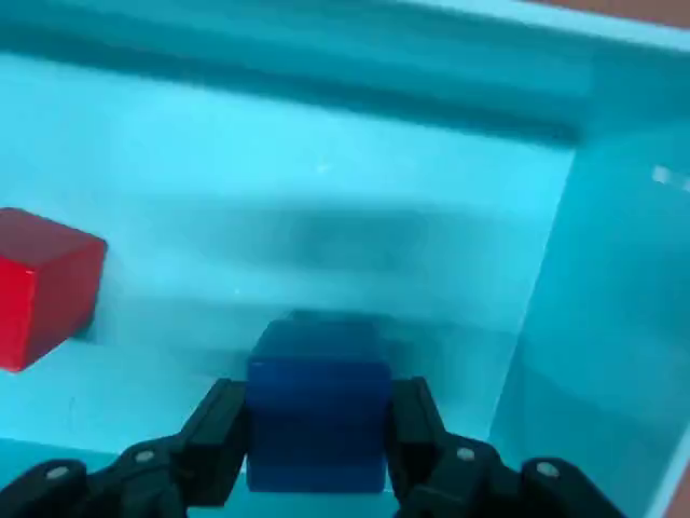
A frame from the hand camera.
est. distance the blue block at pixel 319,414 to the red block at pixel 49,285 = 5.0 inches
sensor-to-point 193,38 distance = 6.0 inches
the red block at pixel 49,285 camera depth = 6.7 inches
point 560,202 / point 97,440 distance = 11.1 inches
point 560,202 camera depth = 7.9 inches
point 465,433 z distance from camera = 9.3 inches
